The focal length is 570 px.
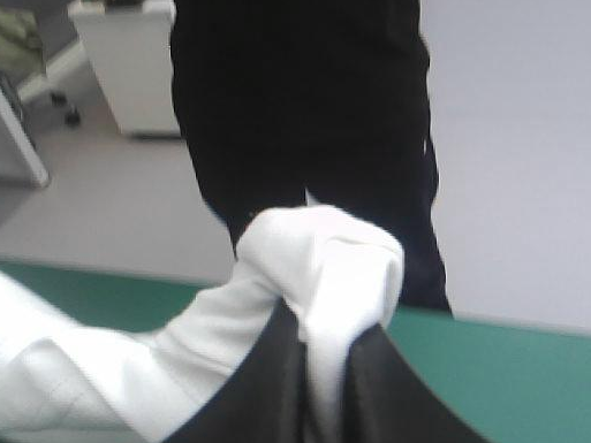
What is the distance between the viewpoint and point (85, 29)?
6.972ft

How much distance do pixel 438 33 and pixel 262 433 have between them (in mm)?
2760

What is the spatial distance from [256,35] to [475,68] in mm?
1786

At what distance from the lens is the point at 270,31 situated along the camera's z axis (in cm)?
75.9

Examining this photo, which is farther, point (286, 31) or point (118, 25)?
point (118, 25)

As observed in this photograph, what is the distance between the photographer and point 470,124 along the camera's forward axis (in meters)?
2.040

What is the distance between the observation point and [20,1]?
309.7cm

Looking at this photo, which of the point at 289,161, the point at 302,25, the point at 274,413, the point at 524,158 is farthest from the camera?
the point at 524,158

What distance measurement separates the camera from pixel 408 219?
3.154 feet

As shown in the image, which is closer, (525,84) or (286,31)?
(286,31)

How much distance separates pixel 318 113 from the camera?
32.79 inches

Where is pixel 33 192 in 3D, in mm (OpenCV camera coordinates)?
(-1008, -114, 2253)

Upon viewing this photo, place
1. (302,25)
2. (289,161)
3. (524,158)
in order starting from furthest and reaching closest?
(524,158), (289,161), (302,25)

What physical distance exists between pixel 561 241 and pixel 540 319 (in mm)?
286

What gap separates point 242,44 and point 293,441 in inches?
29.96

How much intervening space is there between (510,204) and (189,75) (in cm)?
118.8

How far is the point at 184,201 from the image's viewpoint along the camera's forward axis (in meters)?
2.060

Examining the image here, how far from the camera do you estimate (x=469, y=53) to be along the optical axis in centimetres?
241.8

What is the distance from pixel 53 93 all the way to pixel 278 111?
2346 millimetres

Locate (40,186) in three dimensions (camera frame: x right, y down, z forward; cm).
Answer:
(-99.8, -13.8, 228.7)

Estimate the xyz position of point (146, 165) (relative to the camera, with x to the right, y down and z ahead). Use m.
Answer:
(-0.588, -0.225, 2.275)

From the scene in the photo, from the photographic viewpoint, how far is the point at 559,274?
1494mm

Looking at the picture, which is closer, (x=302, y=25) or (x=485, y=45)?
(x=302, y=25)
